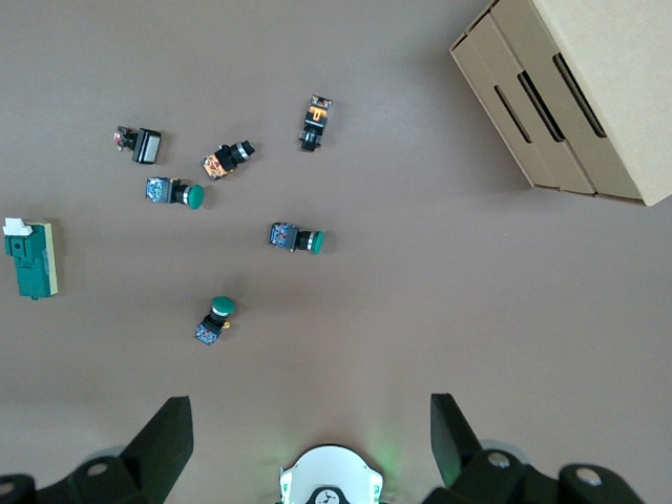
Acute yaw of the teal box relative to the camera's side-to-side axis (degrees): 88
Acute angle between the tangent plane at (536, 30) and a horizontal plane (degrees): 90
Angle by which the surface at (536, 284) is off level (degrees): 0
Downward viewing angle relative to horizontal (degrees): 77
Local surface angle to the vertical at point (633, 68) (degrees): 90
